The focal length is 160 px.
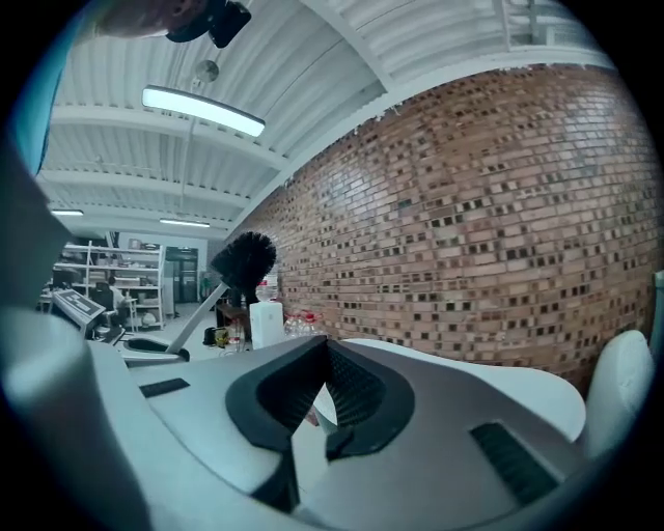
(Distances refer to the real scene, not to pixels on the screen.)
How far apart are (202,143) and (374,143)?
2.212 meters

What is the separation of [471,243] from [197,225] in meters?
4.698

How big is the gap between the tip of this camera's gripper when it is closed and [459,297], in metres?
0.970

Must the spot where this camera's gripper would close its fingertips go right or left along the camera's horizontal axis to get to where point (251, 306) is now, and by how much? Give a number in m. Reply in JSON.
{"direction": "left", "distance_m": 0.871}

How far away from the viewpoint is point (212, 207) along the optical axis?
3386mm

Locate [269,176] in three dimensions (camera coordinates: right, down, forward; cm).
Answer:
(-104.9, -145.8, 257.7)

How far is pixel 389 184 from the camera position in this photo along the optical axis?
3.376 feet

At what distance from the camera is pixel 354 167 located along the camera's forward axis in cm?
125.2

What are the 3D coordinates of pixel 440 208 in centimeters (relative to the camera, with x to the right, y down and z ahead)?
(67.9, -28.7, 79.6)

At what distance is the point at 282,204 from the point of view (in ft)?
6.672

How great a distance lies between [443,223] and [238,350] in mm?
2983

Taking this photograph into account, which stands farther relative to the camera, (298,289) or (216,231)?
(216,231)

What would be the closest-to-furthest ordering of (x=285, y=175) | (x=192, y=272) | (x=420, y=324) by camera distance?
(x=420, y=324)
(x=285, y=175)
(x=192, y=272)

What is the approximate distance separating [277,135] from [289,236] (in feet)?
4.571

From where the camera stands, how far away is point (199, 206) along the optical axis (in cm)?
318.9

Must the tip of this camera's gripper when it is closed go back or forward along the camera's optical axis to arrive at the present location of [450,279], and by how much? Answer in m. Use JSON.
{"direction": "forward", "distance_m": 0.639}

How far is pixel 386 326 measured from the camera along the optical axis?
989 mm

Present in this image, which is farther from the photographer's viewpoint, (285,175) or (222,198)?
(222,198)

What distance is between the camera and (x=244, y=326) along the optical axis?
245.3 centimetres

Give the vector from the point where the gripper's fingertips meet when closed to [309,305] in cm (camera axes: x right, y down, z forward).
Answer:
(-16.8, 43.7, 142.8)

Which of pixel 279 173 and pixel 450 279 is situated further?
pixel 279 173

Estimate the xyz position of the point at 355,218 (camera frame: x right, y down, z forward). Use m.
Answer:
(0.227, -0.310, 1.225)

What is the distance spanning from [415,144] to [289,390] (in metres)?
1.357

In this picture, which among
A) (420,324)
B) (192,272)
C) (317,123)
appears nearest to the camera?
(420,324)

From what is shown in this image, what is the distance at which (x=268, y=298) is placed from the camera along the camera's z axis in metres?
1.692

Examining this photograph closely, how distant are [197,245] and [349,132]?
253.09 inches

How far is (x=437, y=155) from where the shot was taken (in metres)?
0.788
